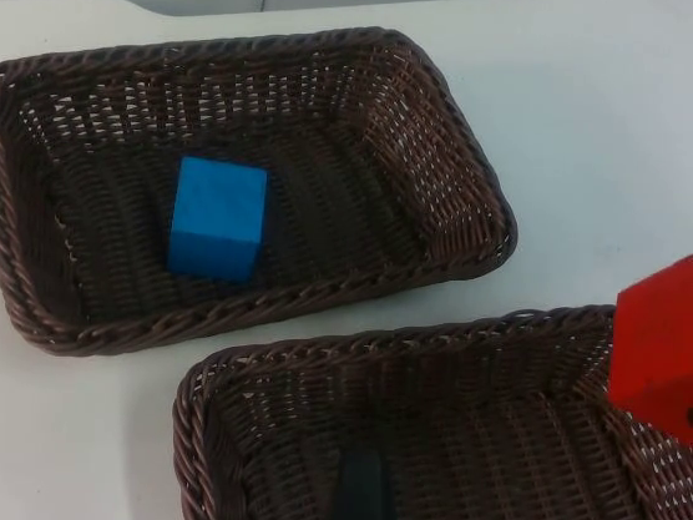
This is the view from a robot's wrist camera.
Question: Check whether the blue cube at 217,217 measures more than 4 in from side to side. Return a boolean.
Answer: False

